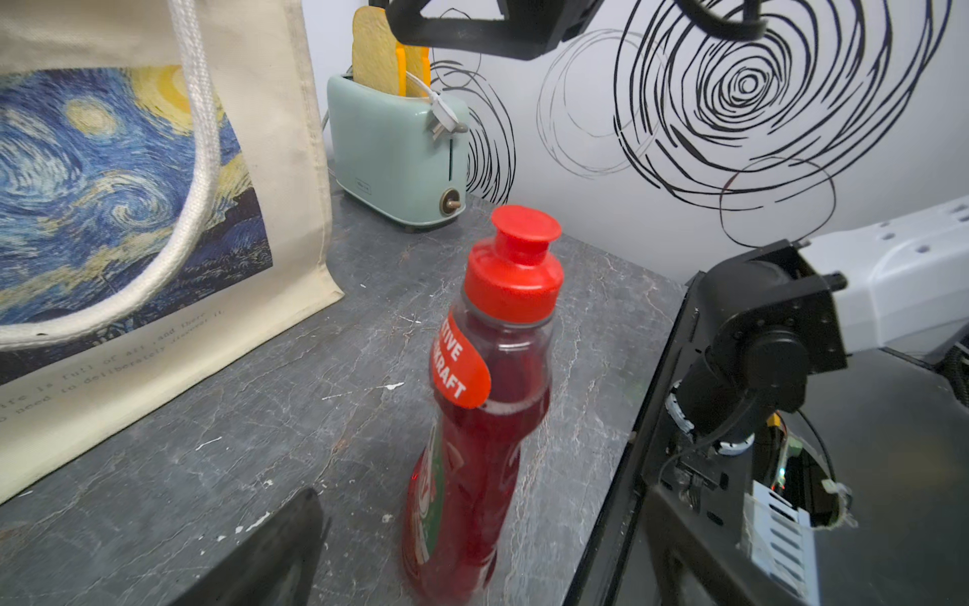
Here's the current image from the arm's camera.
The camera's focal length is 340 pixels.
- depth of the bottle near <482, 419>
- 4 inches
